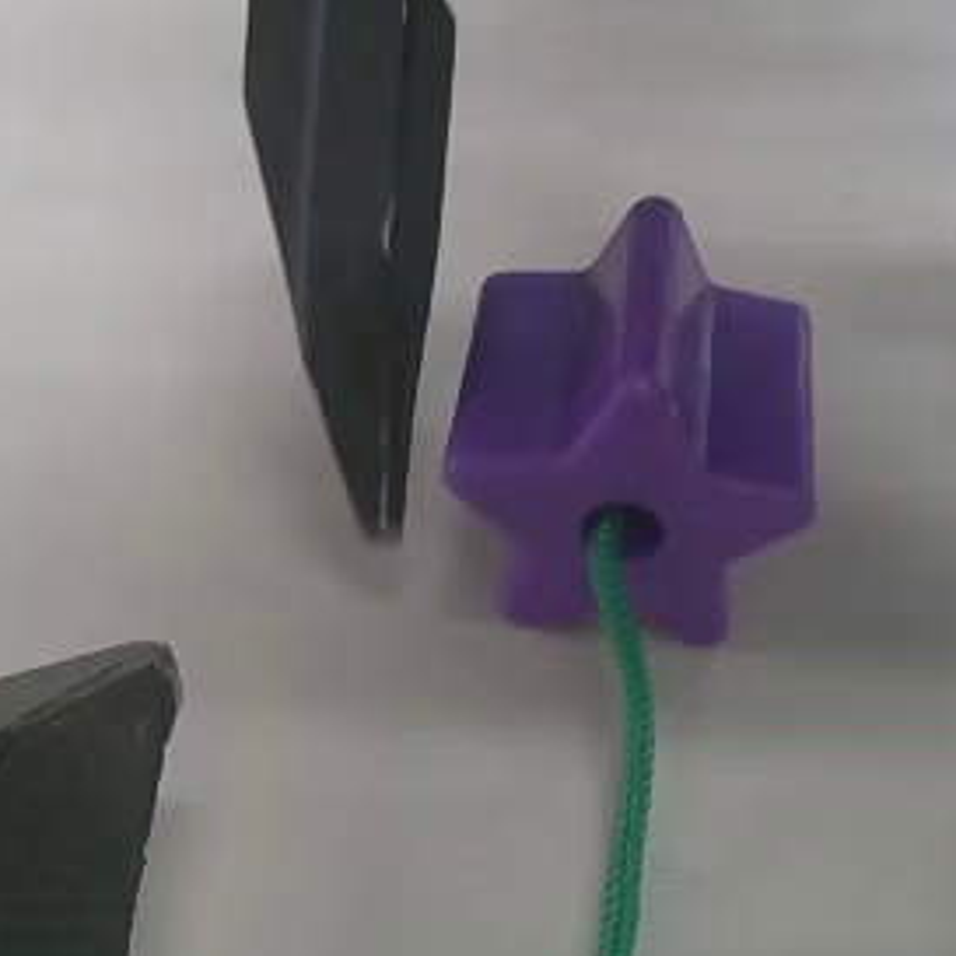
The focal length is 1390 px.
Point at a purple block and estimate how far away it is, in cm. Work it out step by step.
Location: (632, 463)
Opposite edges: (460, 397), (812, 437)
Size in the image = sqrt((812 - 460)^2 + (437 - 397)^2) = 354 px
Real size ≈ 3.1 cm
Distance = focal length * real size / size in the image = 1390 * 3.1 / 354 = 12.2 cm
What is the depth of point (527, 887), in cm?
11.3
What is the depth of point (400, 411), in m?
0.130
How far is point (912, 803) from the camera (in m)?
0.121
